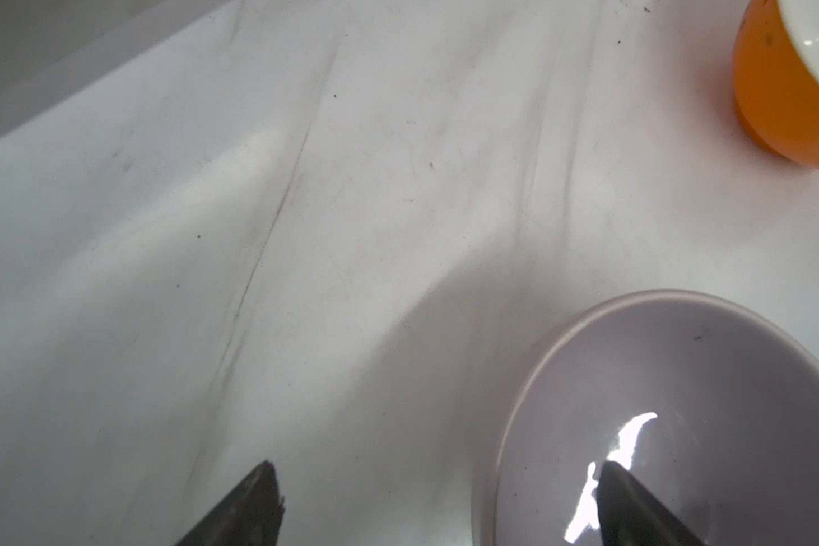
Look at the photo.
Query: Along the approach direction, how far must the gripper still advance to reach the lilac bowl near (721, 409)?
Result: 39 millimetres
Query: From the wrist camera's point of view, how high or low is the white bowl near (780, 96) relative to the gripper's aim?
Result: Up 78 millimetres
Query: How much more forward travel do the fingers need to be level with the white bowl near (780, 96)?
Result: 115 millimetres
